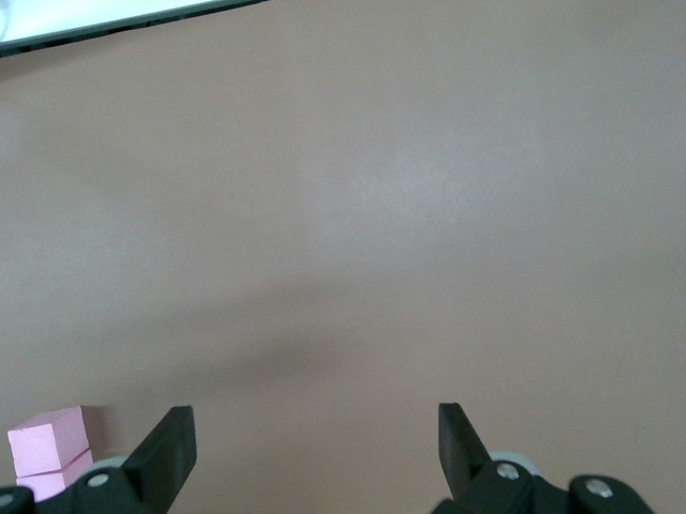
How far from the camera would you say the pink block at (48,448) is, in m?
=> ~0.515 m
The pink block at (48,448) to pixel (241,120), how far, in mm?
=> ~488 mm
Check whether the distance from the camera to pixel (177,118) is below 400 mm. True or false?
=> false
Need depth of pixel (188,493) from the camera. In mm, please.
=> ~605 mm
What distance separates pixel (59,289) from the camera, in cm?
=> ~58.7 cm
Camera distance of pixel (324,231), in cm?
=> ~57.5 cm
